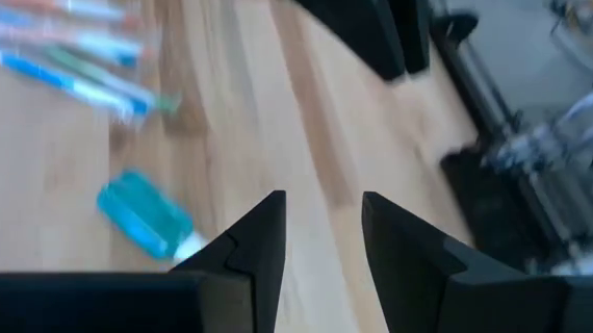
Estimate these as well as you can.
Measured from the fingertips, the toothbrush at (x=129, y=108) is 235 mm away.
